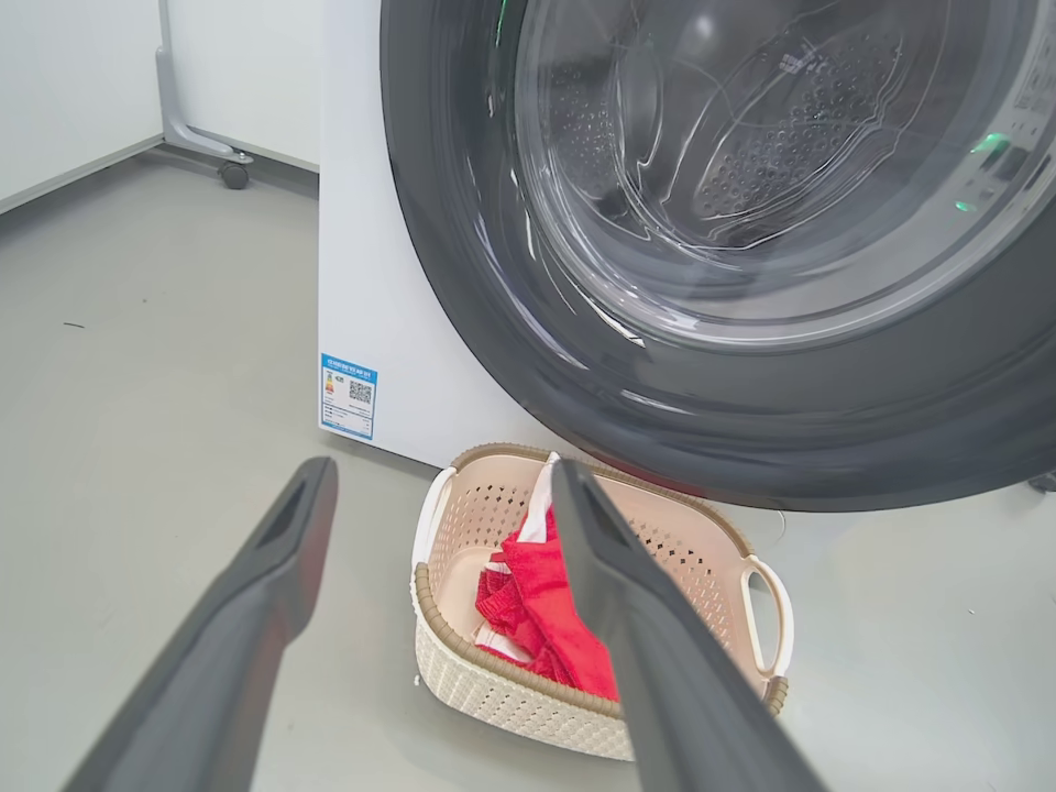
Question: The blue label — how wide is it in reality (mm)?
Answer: About 63 millimetres.

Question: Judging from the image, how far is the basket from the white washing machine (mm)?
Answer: Around 334 millimetres.

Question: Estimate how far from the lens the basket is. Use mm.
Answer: Roughly 352 millimetres.

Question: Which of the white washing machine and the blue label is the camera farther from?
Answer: Probably the blue label.

